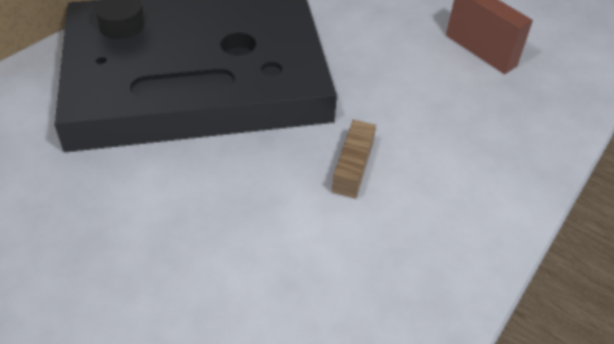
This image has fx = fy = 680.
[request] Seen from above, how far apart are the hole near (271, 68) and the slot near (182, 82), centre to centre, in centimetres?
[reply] 7cm
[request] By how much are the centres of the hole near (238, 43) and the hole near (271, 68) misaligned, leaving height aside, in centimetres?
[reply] 4cm
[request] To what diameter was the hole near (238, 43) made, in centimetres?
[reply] 3cm
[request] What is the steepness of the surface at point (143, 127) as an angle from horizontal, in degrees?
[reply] 90 degrees
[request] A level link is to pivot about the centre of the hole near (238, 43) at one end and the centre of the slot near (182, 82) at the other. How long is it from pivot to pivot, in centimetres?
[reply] 6cm
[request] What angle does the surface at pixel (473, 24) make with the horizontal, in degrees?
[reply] 90 degrees
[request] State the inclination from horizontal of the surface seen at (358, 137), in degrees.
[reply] 0 degrees
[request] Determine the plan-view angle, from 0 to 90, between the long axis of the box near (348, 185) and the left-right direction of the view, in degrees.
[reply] 74 degrees
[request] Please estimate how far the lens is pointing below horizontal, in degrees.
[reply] 50 degrees
